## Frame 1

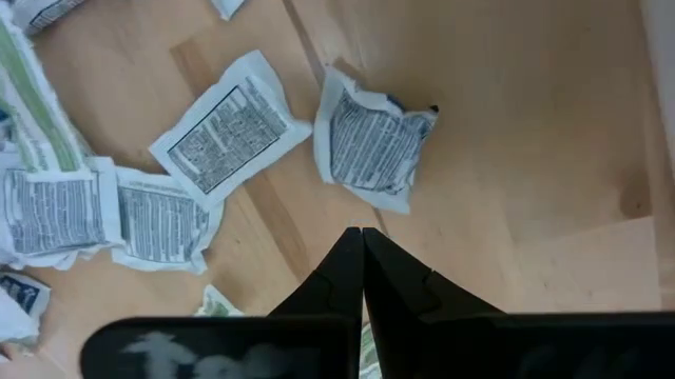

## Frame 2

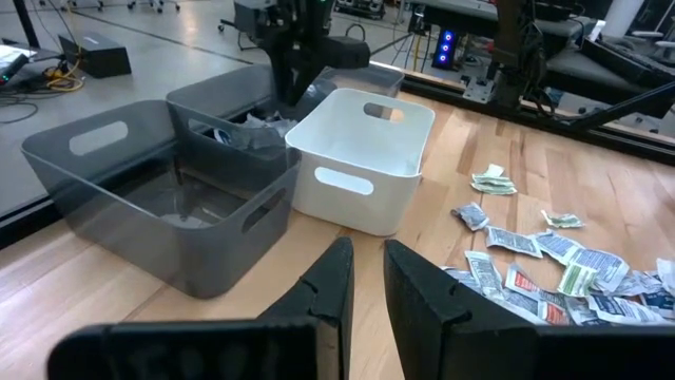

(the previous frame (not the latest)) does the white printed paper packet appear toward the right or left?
left
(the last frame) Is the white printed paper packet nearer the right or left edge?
right
